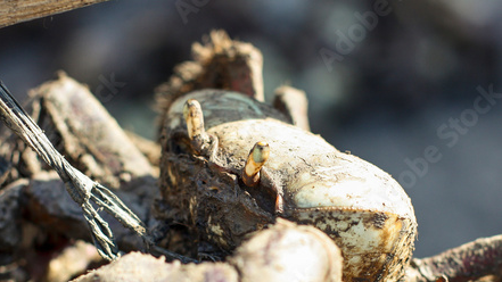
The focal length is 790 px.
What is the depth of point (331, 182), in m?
0.187
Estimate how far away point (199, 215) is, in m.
0.210
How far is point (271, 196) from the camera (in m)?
0.195
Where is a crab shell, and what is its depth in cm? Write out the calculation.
Pixel: (286, 188)
Edge pixels: (163, 133), (411, 245)
Apparent size = √((411 - 163)² + (245 - 133)²) = 272 px
Actual size ≈ 6.8 cm
Depth = focal length · actual size / apparent size = 790 · 6.8 / 272 = 19.8 cm
